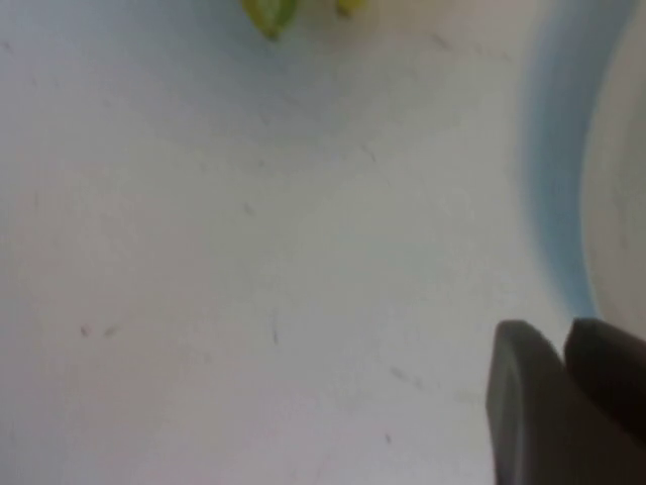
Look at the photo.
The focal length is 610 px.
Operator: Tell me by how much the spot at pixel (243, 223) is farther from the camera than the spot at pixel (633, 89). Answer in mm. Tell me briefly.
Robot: 40 mm behind.
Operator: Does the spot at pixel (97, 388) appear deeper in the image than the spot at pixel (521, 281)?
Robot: yes
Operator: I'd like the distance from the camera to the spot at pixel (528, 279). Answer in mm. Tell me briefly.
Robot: Close to 219 mm.
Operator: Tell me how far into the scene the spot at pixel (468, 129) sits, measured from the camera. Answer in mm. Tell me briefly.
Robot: 214 mm.
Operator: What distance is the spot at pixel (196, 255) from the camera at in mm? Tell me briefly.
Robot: 244 mm.
